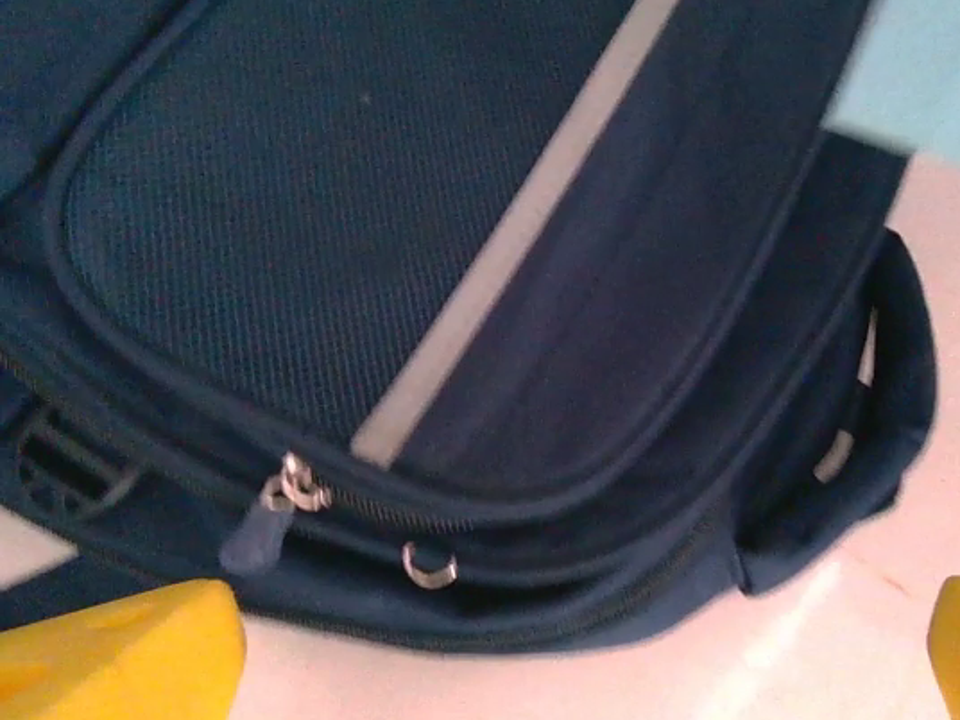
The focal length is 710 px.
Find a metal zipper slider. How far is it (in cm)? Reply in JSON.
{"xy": [253, 550], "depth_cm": 17.6}
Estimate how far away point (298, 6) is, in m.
0.18
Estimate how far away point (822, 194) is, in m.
0.21
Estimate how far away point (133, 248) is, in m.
0.16
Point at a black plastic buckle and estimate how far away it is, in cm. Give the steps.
Location: (74, 479)
Opposite edges: (18, 444), (112, 506)
Size in pixels = sqrt((112 - 18)**2 + (506 - 444)**2) = 113 px
Physical size ~ 3.0 cm
Depth = focal length * physical size / size in pixels = 710 * 3.0 / 113 = 18.8 cm
